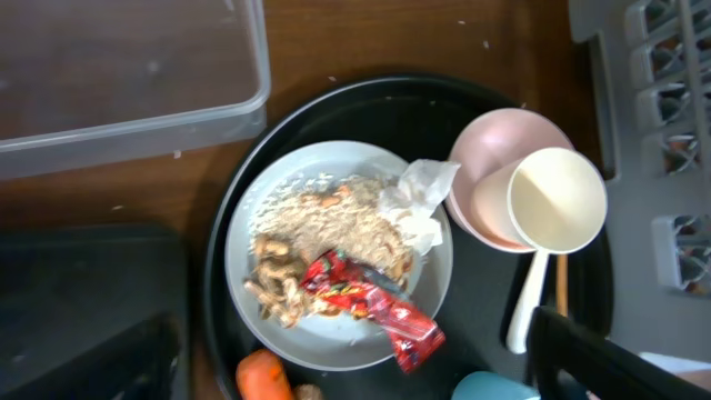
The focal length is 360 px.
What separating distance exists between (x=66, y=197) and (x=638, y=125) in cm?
48.9

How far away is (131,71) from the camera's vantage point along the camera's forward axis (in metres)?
0.31

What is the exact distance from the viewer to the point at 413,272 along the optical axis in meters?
0.32

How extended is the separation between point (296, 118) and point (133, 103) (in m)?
0.14

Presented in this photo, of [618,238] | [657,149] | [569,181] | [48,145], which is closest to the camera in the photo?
[48,145]

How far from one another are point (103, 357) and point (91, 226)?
279mm

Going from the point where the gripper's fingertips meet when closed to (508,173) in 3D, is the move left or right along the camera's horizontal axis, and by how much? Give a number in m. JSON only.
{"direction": "right", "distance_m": 0.110}

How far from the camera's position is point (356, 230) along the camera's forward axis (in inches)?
11.74

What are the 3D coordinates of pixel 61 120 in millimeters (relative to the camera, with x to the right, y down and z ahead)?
(-247, -67, 300)

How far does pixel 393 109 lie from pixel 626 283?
0.860ft

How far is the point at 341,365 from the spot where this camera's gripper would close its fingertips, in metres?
0.21

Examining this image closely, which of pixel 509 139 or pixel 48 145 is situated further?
pixel 509 139

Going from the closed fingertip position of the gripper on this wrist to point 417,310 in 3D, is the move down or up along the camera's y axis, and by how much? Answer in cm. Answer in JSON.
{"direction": "down", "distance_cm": 5.4}

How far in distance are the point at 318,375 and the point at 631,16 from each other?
16.34 inches

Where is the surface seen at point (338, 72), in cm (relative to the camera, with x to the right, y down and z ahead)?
(-1.7, -12.1, 34.0)

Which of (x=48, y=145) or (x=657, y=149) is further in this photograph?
(x=657, y=149)

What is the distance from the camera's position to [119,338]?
0.07m

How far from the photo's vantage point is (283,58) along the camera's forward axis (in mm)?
334

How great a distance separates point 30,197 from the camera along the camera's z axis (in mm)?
290

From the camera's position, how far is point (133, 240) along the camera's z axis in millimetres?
294

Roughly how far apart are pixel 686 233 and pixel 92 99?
495mm

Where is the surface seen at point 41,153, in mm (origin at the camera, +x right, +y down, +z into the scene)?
(-201, -30, 228)

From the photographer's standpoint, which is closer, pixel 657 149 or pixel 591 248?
pixel 657 149

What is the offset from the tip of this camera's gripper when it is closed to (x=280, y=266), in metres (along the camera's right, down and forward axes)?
(-0.060, 0.019, 0.194)

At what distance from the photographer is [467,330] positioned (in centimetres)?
32.2

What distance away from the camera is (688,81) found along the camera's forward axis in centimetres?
27.6

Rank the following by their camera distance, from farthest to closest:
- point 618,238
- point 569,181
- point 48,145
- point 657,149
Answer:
point 618,238 → point 657,149 → point 569,181 → point 48,145
